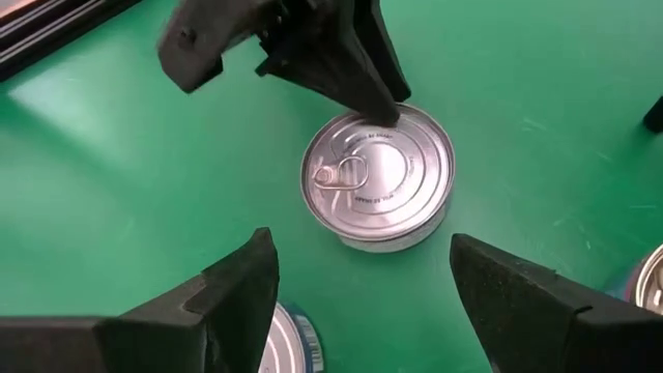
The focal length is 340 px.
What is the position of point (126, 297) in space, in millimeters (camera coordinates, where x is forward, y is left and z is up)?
(234, 146, -76)

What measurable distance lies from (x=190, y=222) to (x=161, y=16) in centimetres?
26.9

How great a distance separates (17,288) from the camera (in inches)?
10.38

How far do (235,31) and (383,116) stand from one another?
0.09 m

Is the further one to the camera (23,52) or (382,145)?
(23,52)

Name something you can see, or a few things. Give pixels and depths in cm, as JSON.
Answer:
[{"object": "silver-lidded can", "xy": [378, 170], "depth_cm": 17.8}]

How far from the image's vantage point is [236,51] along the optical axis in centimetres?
31.5

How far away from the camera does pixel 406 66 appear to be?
254mm

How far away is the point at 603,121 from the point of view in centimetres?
19.9

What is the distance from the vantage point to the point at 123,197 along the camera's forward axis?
0.27m

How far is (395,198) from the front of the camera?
17.1cm

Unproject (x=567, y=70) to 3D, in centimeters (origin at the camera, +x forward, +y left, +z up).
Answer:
(21.8, -15.2, 7.7)

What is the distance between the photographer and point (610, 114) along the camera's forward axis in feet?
0.65

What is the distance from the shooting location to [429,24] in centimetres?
26.6

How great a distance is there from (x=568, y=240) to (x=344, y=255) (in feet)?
0.40

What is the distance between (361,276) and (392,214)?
0.05 metres

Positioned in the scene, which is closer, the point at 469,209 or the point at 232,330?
the point at 232,330

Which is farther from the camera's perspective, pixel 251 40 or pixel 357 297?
pixel 251 40
